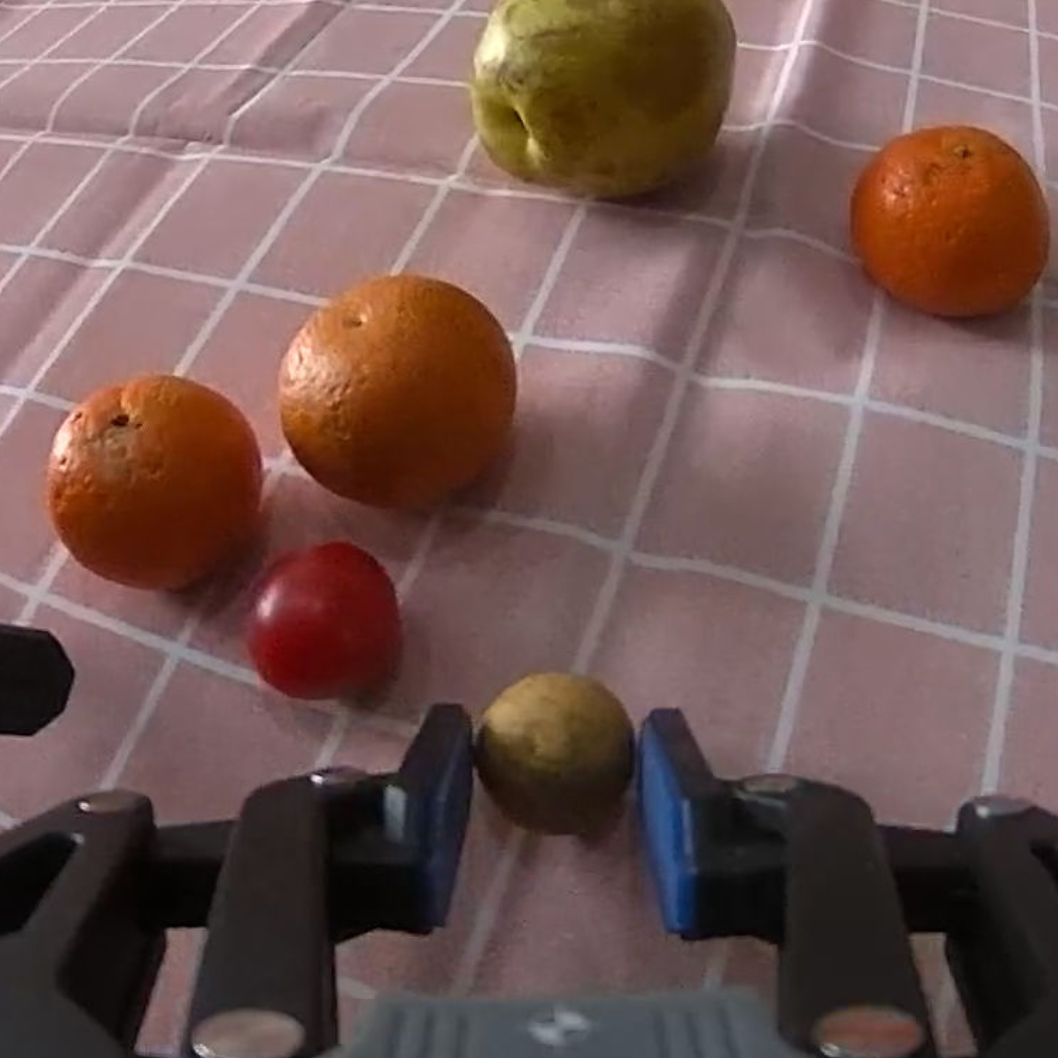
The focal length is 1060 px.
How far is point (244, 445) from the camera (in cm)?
19.5
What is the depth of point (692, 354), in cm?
23.4
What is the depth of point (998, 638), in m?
0.188
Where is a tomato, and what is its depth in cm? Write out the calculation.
Pixel: (323, 624)
Edge pixels: (324, 544), (324, 698)
Span in pixels = 698 - 544 = 154 px
Real span ≈ 2.7 cm
Distance from the camera = focal length · real span / span in pixels = 1060 · 2.7 / 154 = 18.6 cm
